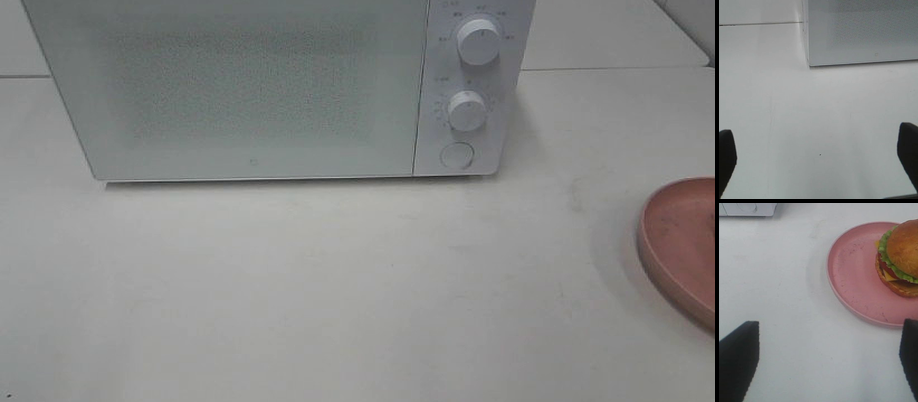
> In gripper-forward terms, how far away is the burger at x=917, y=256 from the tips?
Approx. 21.7 cm.
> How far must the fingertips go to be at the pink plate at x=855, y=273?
Approx. 30.6 cm.
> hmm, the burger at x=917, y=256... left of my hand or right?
Right.
